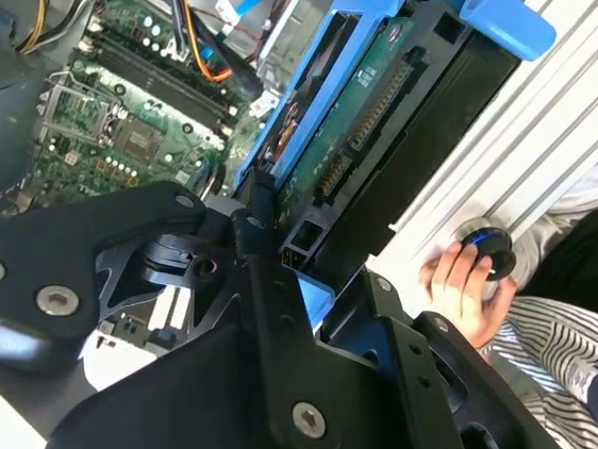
- With zero at the image's left edge, would a horizontal ruler reading at the round knob exceed one at the processor chip at <138, 139>?
A: no
B: yes
- B: yes
- If you stood behind the lens, would the processor chip at <138, 139> be on your right compared to the round knob?
A: yes
B: no
- B: no
- Sweeping a ruler's edge top-to-bottom across the picture, which object does it meet first, the round knob or the processor chip at <138, 139>?
A: the round knob
B: the processor chip
- B: the processor chip
